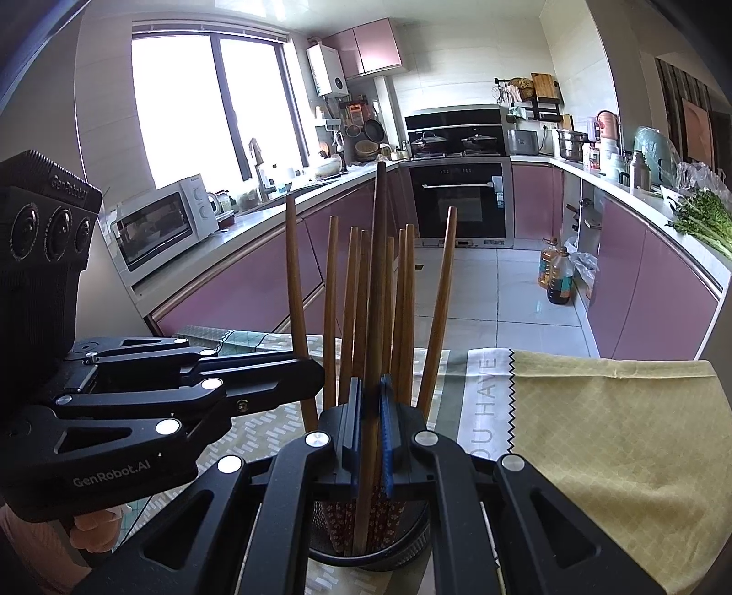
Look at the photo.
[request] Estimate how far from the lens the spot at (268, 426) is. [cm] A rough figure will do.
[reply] around 28 centimetres
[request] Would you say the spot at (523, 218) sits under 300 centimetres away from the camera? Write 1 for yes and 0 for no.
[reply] 1
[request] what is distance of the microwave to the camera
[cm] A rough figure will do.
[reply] around 70 centimetres
